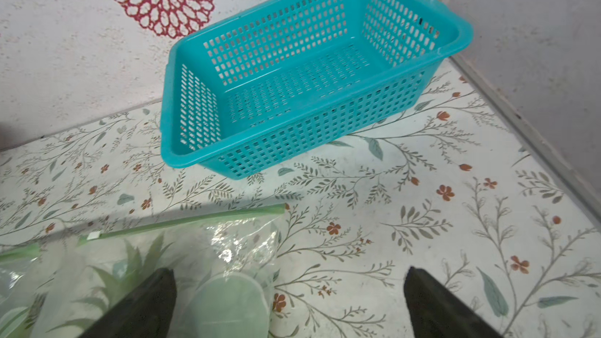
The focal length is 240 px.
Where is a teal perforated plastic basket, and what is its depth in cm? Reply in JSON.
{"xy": [328, 58], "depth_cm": 45.6}
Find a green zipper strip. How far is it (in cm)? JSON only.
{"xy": [278, 209], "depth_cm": 26.7}
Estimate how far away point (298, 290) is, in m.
0.252
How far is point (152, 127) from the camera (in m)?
0.477
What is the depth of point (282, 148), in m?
0.310
